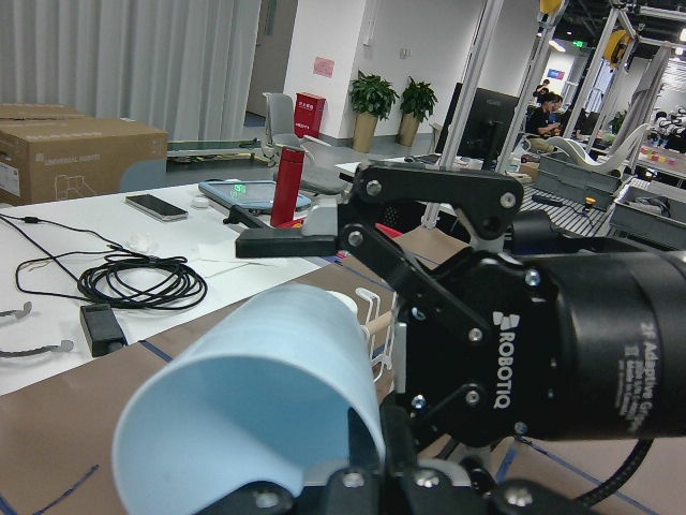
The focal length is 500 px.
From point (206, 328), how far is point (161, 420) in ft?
1.98

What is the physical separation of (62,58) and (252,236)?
3688 millimetres

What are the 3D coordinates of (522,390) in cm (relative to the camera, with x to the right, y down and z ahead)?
(6.7, 5.1, 19.0)

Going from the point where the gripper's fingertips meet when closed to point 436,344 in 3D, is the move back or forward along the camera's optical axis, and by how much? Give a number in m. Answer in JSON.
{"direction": "forward", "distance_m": 0.029}

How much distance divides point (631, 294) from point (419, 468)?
0.340 ft

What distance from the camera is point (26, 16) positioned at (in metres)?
2.88

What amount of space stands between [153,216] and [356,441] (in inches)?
48.49

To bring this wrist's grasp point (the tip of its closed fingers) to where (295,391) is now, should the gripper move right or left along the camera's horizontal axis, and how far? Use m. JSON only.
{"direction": "left", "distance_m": 0.033}

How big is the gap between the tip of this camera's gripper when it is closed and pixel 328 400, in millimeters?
40

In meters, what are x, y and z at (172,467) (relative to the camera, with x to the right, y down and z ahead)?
(-0.055, 0.065, 0.154)

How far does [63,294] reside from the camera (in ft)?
2.83

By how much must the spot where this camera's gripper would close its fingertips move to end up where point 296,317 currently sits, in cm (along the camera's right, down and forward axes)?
(-2.9, -3.8, 0.6)

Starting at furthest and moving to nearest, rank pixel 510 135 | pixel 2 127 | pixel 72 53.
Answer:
pixel 72 53 > pixel 2 127 > pixel 510 135

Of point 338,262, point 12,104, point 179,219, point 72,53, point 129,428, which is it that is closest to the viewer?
point 129,428

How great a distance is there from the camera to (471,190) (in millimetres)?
178

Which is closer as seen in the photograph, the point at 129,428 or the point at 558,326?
the point at 129,428

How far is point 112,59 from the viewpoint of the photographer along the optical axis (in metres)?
3.41

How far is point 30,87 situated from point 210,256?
273.1 cm

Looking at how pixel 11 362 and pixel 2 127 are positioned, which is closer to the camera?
pixel 11 362

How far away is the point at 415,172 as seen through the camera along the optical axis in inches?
6.82

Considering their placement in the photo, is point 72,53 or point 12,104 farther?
point 72,53

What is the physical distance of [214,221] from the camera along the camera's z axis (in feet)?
4.34

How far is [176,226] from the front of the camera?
123.4 centimetres

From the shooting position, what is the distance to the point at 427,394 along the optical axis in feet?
0.64

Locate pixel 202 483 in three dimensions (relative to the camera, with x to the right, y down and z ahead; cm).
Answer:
(-4.7, 7.3, 15.9)

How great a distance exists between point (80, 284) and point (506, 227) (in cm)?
87.4

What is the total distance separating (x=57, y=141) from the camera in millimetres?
2487
